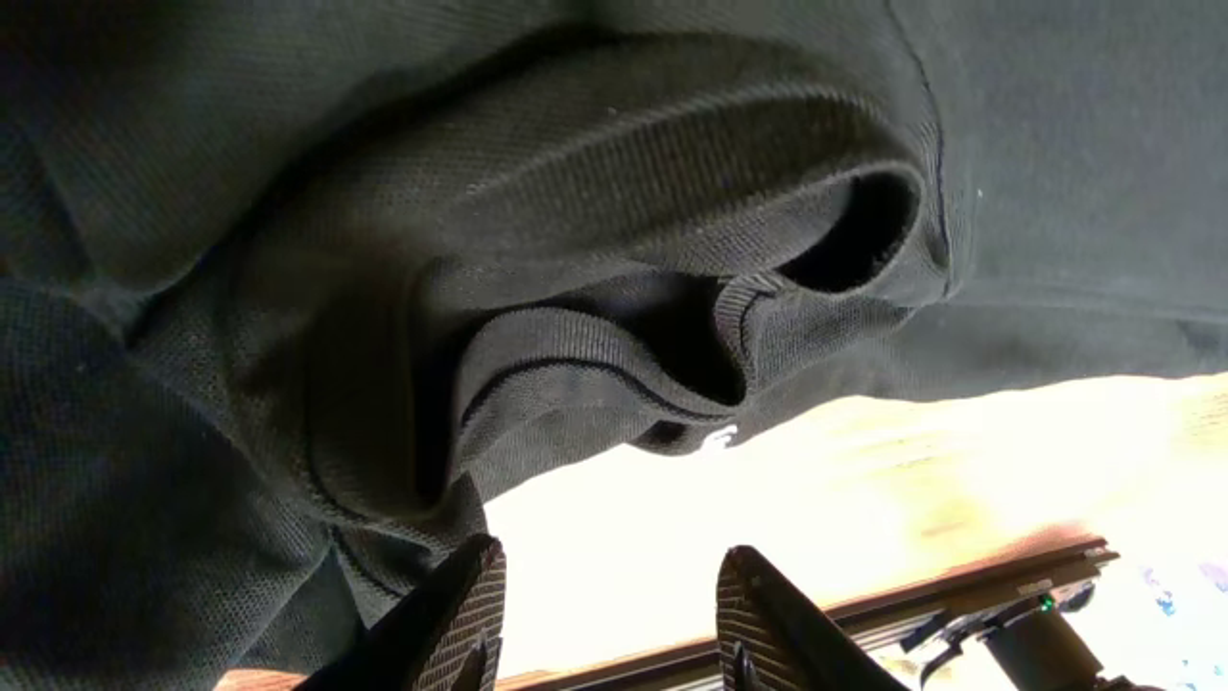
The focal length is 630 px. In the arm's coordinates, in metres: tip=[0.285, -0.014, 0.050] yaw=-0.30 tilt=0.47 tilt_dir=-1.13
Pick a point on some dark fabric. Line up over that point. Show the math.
Dark fabric: at (586, 238)
Where the gripper would land: (541, 368)
Error right in the image ~ 0.007 m
Error up in the image ~ 0.040 m
Image right, in the arm's axes = (cos(yaw), sin(yaw)) = (cos(-0.30), sin(-0.30)) = (0.955, -0.296)
Image up, in the arm's axes = (-sin(yaw), cos(yaw)) = (0.296, 0.955)
Move = error right * image right + error up * image up = 0.007 * (0.955, -0.296) + 0.040 * (0.296, 0.955) = (0.019, 0.036) m
New position = tip + move = (0.285, -0.014) + (0.019, 0.036) = (0.304, 0.022) m
Length of the move = sqrt(0.019**2 + 0.036**2) = 0.041 m
Lined up to begin with (within 0.02 m)? 0.041 >= 0.02, so no
